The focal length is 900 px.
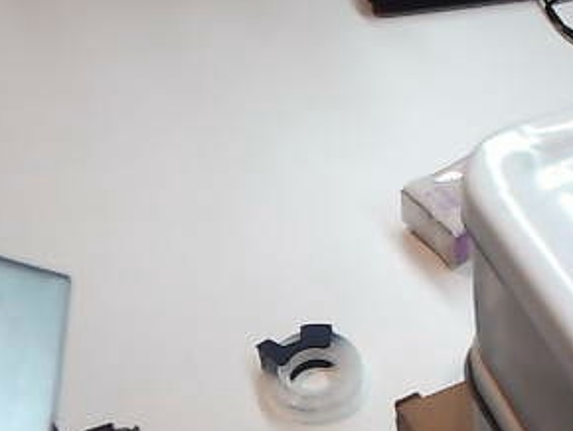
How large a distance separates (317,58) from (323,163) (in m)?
0.127

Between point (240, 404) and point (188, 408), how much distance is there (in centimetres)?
2.6

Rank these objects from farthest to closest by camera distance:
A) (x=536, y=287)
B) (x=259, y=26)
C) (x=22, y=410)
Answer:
1. (x=259, y=26)
2. (x=536, y=287)
3. (x=22, y=410)

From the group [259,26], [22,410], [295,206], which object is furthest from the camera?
[259,26]

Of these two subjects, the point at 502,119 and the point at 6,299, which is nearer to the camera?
the point at 6,299

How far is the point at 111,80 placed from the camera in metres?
0.711

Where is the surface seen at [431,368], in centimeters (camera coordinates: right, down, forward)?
(7.3, 7.8, 44.8)

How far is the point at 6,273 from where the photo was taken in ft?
0.478

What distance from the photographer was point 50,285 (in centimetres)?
15.0

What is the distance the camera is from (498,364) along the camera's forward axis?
188 mm

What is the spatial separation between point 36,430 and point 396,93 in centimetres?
53.6

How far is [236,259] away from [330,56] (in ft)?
0.716

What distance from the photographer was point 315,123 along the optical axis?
2.055 ft

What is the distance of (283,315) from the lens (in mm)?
497

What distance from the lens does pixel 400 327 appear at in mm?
473

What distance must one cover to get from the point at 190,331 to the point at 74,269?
0.095 m

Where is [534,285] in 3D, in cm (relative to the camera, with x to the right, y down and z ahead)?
(4.2, 1.2, 14.8)

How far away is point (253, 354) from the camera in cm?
47.8

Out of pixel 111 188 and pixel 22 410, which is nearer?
pixel 22 410

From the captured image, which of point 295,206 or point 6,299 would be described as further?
point 295,206

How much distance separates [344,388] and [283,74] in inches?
11.93

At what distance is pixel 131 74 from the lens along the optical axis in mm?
714

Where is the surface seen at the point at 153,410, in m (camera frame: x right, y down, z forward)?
(-0.068, 0.099, 0.463)
